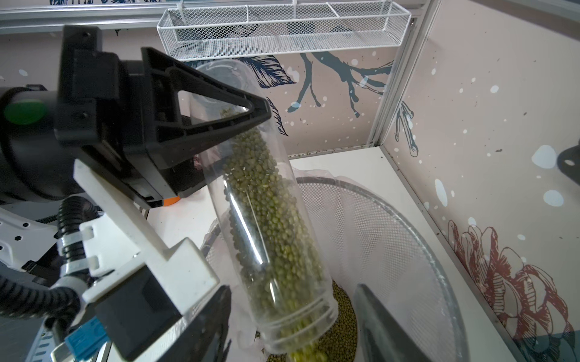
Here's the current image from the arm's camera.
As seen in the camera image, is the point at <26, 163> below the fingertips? No
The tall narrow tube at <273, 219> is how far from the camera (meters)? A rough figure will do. About 0.13 meters
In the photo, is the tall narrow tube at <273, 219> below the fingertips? No
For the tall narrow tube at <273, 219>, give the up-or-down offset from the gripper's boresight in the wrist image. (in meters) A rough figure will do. Up: 0.01 meters
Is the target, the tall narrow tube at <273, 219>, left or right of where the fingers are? Left
